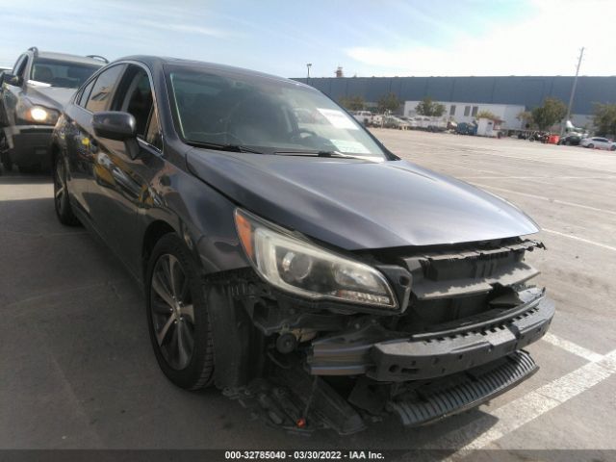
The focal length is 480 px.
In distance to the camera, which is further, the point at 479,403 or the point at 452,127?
the point at 452,127

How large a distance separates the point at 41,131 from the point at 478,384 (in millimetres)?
7098

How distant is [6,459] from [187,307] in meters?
0.97

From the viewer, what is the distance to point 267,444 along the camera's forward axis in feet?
7.29

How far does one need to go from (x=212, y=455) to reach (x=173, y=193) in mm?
1258

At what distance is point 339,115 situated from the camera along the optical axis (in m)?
3.89

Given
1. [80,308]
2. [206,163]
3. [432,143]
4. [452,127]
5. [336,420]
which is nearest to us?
[336,420]

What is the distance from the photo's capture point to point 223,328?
2039 mm

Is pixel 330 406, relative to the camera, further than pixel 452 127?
No

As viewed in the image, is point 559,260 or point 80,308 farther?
point 559,260

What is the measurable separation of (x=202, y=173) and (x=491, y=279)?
147cm

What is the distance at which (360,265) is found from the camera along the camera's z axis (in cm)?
186

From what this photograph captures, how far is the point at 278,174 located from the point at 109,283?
2.21 m

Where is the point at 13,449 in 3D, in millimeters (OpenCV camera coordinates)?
(-1286, 953, 2080)

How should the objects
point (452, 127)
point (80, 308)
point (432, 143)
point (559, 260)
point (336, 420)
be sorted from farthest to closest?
1. point (452, 127)
2. point (432, 143)
3. point (559, 260)
4. point (80, 308)
5. point (336, 420)

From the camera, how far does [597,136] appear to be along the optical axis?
2736 inches

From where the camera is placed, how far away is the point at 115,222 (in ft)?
10.7

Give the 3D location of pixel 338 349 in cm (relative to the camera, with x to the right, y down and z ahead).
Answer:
(11, 44, 177)

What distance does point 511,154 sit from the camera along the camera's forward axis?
87.3 ft

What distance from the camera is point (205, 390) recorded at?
251 cm

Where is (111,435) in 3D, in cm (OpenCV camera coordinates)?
(-91, 95, 221)

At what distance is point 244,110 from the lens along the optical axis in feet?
10.5

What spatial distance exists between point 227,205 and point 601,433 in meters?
2.30
